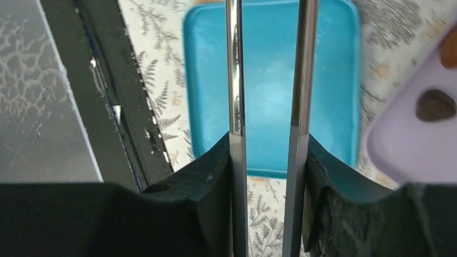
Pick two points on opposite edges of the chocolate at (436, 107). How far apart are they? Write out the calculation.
Actual span ≈ 2.8 cm
Edge pixels: (436, 89), (436, 121)
Apparent span = 121 - 89 = 32 px
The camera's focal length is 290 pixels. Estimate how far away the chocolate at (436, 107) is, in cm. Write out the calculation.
Depth = focal length · actual span / apparent span = 290 · 2.8 / 32 = 25.4 cm
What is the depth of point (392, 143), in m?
0.28
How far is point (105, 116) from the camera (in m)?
0.38
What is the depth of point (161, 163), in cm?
37.3
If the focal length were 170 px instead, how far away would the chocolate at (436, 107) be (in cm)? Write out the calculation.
Depth = focal length · actual span / apparent span = 170 · 2.8 / 32 = 14.9 cm
